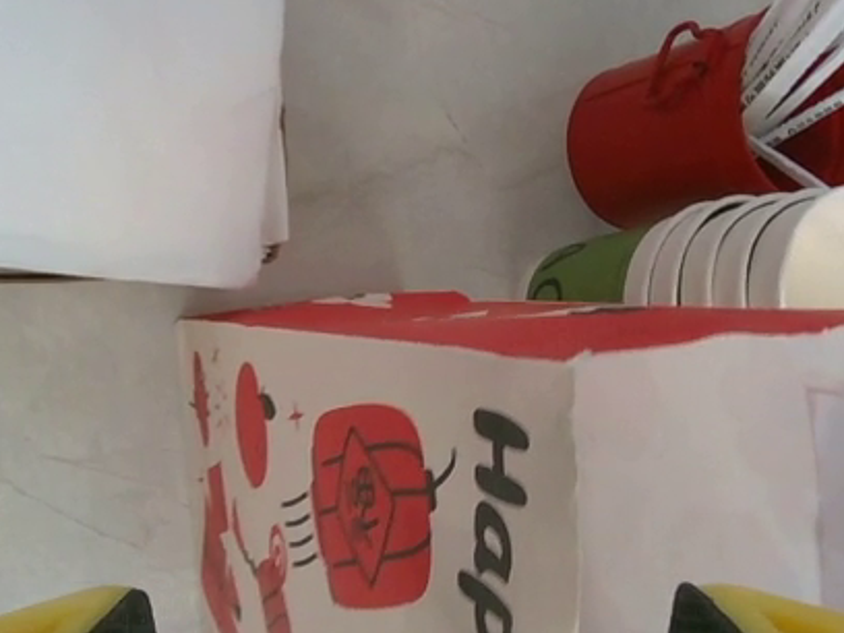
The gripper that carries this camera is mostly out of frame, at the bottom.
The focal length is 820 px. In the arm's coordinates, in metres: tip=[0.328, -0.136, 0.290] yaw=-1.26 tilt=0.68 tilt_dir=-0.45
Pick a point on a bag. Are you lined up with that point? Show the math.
Bag: at (553, 499)
Spot straight below the gripper: (84, 421)
Error right in the image ≈ 0.028 m
Error up in the image ≈ 0.010 m (measured in the arm's xy plane; from this camera angle, the point appears below the landing spot)
Image right, in the arm's axes = (cos(yaw), sin(yaw)) = (cos(-1.26), sin(-1.26)) = (0.306, -0.952)
Image up, in the arm's axes = (-sin(yaw), cos(yaw)) = (0.952, 0.306)
Move = error right * image right + error up * image up = 0.028 * (0.306, -0.952) + 0.010 * (0.952, 0.306) = (0.018, -0.024) m
Goal = tip + move = (0.328, -0.136) + (0.018, -0.024) = (0.346, -0.160) m
Length of the move = sqrt(0.018^2 + (-0.024)^2) = 0.030 m
Lined up (within 0.02 m)? 0.030 >= 0.02, so no
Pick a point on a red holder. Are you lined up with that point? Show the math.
Red holder: at (654, 141)
Spot straight below the gripper: (84, 421)
Error right in the image ≈ 0.242 m
Error up in the image ≈ 0.124 m
Image right, in the arm's axes = (cos(yaw), sin(yaw)) = (cos(-1.26), sin(-1.26)) = (0.306, -0.952)
Image up, in the arm's axes = (-sin(yaw), cos(yaw)) = (0.952, 0.306)
Move = error right * image right + error up * image up = 0.242 * (0.306, -0.952) + 0.124 * (0.952, 0.306) = (0.192, -0.192) m
Goal = tip + move = (0.328, -0.136) + (0.192, -0.192) = (0.520, -0.328) m
Length of the move = sqrt(0.192^2 + (-0.192)^2) = 0.272 m
Lined up (within 0.02 m)? 0.272 >= 0.02, so no
